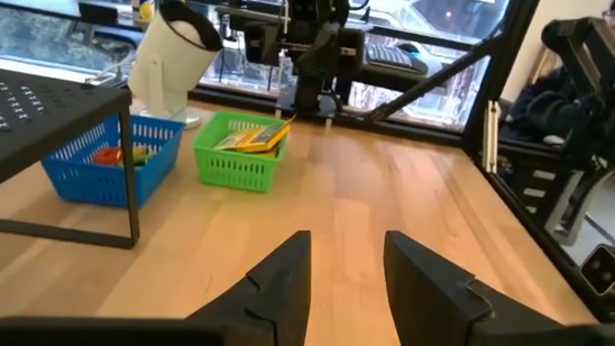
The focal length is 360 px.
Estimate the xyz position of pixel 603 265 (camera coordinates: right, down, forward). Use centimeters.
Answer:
(32.2, 10.1, 38.4)

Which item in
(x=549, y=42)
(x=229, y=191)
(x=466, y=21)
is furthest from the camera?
(x=466, y=21)

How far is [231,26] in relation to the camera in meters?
1.20

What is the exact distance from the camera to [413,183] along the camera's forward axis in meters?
0.59

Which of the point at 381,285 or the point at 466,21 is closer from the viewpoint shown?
the point at 381,285

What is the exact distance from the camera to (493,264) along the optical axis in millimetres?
423

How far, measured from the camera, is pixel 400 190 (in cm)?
55.8

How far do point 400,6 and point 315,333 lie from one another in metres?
2.94

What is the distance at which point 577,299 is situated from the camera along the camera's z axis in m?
0.39

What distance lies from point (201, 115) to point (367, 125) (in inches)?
13.46

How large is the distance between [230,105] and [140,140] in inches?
11.87

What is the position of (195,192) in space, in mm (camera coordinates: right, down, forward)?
(-141, 25, 459)

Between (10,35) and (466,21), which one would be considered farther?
(10,35)

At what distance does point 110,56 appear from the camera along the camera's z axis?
2845 millimetres

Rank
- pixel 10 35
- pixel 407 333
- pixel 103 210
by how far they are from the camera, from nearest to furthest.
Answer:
pixel 407 333 → pixel 103 210 → pixel 10 35

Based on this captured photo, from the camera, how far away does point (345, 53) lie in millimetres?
543

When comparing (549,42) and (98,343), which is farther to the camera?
(549,42)

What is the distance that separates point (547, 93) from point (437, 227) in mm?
1138

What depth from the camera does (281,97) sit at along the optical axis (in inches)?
31.41

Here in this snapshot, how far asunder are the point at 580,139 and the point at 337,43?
0.61 meters

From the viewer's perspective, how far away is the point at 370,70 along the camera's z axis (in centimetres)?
114.1

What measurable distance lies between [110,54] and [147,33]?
2.68 m

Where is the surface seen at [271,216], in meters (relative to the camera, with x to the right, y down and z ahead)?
(-0.044, 0.052, 0.439)
